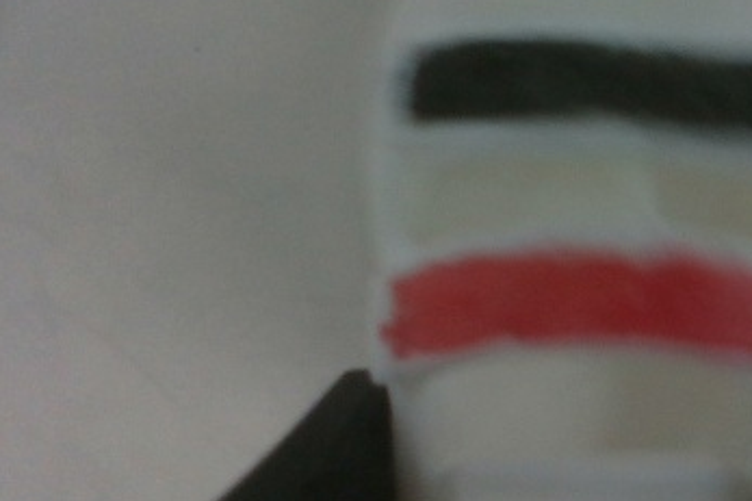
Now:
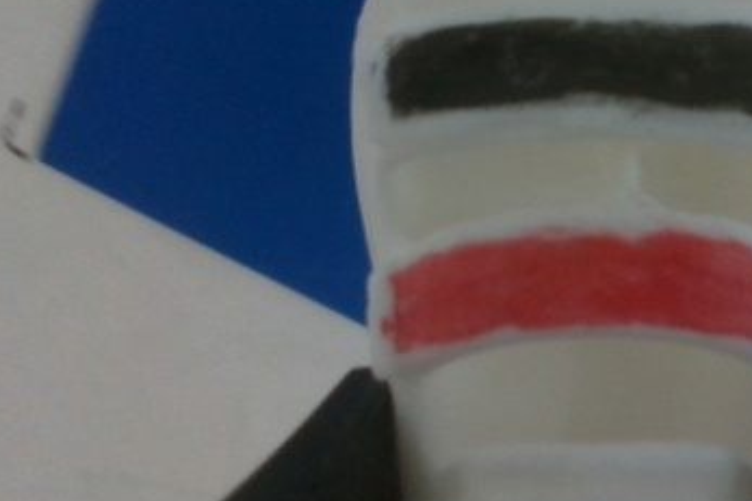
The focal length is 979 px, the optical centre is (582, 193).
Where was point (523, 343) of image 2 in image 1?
moved
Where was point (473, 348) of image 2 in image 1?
moved
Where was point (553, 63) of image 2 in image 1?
moved
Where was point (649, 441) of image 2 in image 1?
moved
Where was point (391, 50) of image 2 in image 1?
moved
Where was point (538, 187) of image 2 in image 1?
moved
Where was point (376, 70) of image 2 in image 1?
moved
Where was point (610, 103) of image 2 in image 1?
moved
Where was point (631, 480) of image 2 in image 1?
moved
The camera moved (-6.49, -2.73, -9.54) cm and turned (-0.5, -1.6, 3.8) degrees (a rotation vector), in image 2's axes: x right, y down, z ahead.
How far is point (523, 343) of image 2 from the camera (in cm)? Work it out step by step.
Match in image 1: it moved, so can't triangulate
Depth by eye ~ 8.8 cm
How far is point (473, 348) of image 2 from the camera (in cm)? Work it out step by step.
Match in image 1: it moved, so can't triangulate
Depth by eye ~ 8.9 cm
